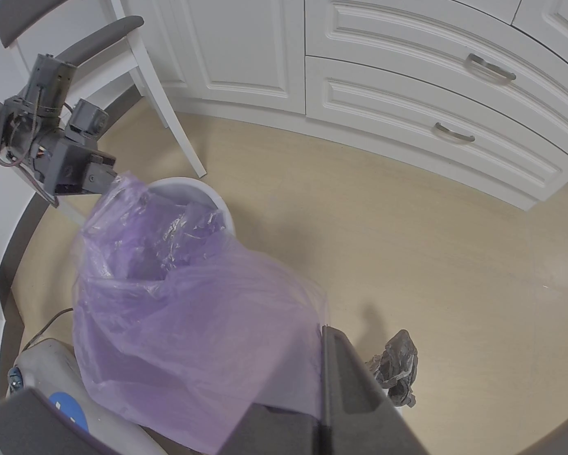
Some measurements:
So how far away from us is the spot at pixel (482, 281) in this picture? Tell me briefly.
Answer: The depth of the spot at pixel (482, 281) is 378 mm.
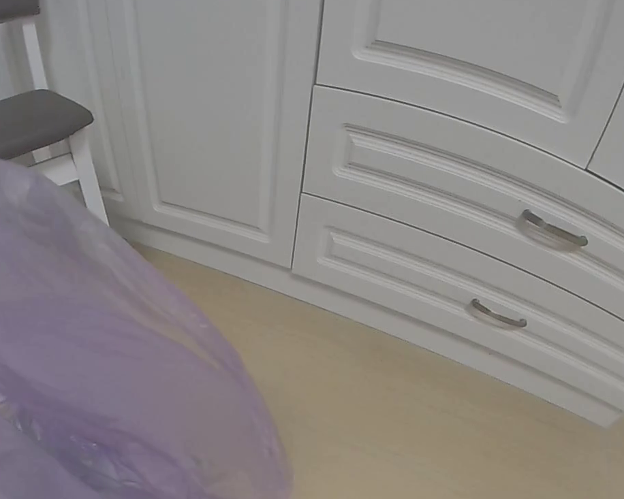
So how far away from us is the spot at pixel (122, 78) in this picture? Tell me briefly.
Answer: The depth of the spot at pixel (122, 78) is 627 mm.
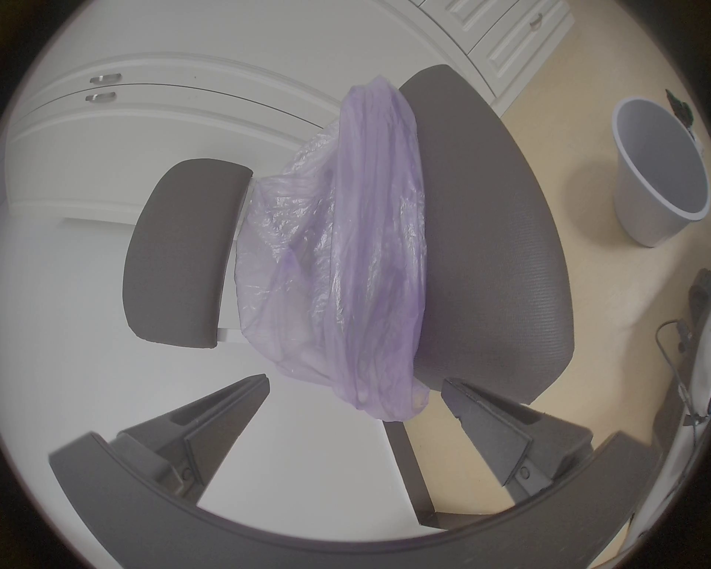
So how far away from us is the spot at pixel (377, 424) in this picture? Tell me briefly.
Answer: The depth of the spot at pixel (377, 424) is 589 mm.
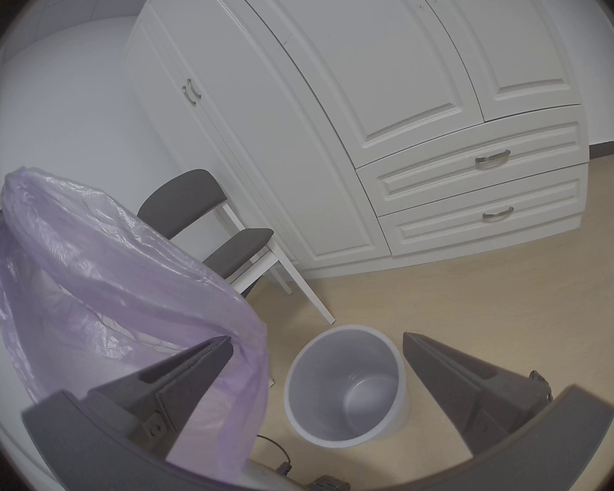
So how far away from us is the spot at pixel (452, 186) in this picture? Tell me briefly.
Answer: The depth of the spot at pixel (452, 186) is 440 mm.
